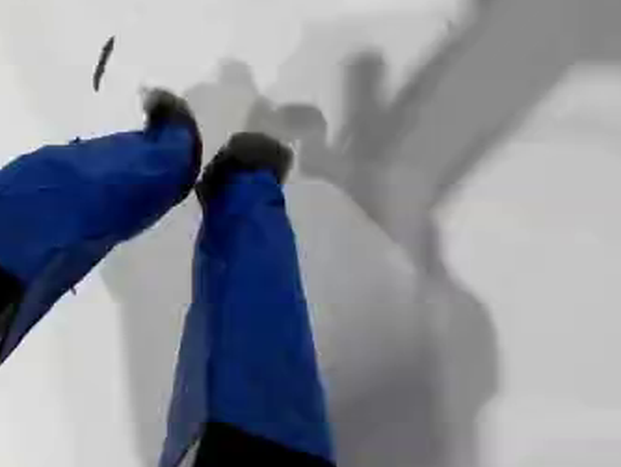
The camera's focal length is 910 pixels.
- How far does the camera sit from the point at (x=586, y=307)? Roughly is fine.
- 13 cm
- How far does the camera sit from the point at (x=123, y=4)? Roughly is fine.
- 15 cm
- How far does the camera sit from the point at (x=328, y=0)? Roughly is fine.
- 14 cm
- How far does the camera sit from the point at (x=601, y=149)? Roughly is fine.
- 13 cm
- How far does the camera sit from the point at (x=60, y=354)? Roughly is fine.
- 19 cm
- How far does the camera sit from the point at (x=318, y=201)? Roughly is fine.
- 15 cm
